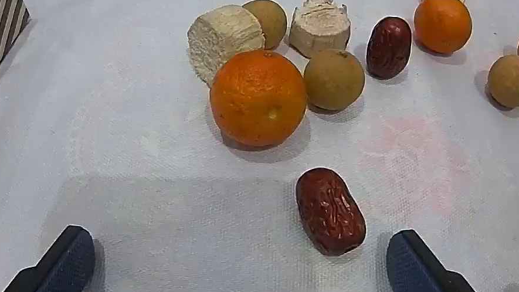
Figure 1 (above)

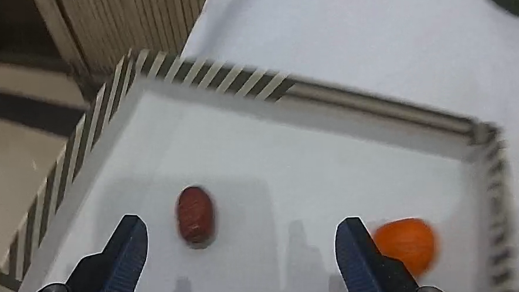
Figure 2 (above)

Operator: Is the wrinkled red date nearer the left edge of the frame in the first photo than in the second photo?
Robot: no
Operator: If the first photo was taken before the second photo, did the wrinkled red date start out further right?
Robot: yes
